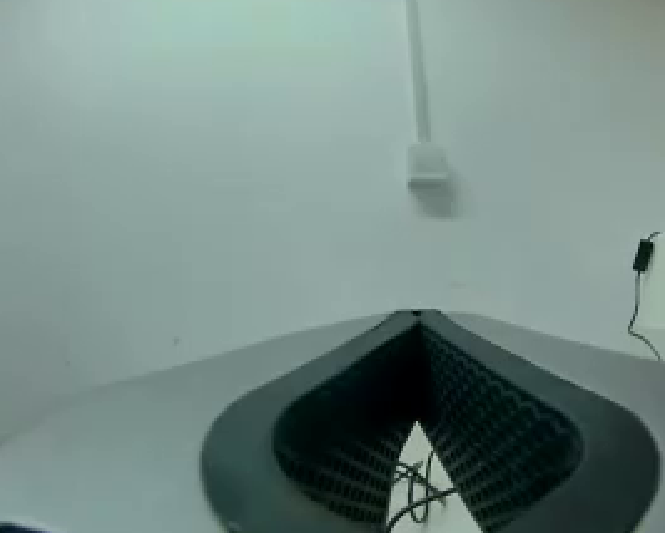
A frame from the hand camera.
Guess how far pixel (305, 153) is from the lens.
80.7 cm.

Q: distance between pixel (651, 43) and pixel (491, 70)?
71.9 cm.

Please report the distance between the lens and pixel (452, 437).
10.6 cm.

How much distance separates the camera from pixel (349, 163)?
80.7 cm.

Compute the depth of pixel (402, 66) in camera coordinates.
81.9 cm.

